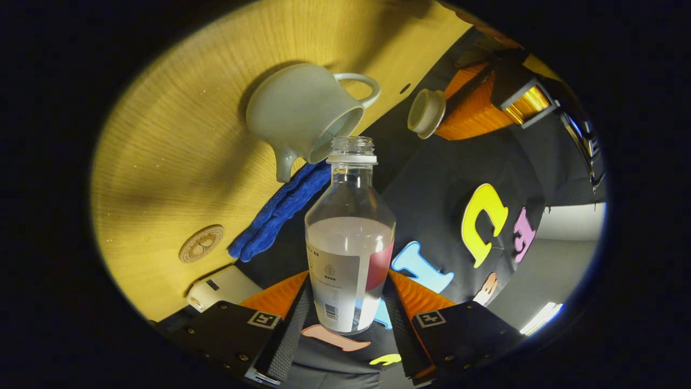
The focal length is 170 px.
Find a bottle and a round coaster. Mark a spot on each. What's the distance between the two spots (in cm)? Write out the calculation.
Bottle: pixel (349, 218), depth ≈ 8.6 cm
Round coaster: pixel (205, 239), depth ≈ 18.1 cm
Gap across the image ≈ 21.8 cm
Depth gap = 18.1 - 8.6 = 9.5 cm
Total distance = sqrt(gap across the image^2 + depth gap^2) = sqrt(21.8^2 + 9.5^2) = 23.8 cm
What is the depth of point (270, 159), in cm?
22.6
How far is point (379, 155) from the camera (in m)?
0.491
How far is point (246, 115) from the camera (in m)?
0.099
